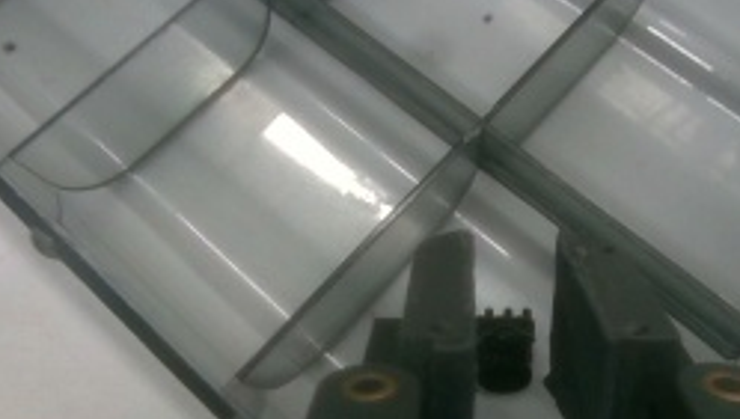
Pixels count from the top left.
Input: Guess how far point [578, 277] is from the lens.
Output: 8 centimeters
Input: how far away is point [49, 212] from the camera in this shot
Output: 15 centimeters
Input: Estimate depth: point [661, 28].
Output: 14 centimeters
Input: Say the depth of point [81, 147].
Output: 15 centimeters
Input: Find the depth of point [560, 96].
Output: 14 centimeters
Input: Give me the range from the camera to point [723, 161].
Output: 13 centimeters
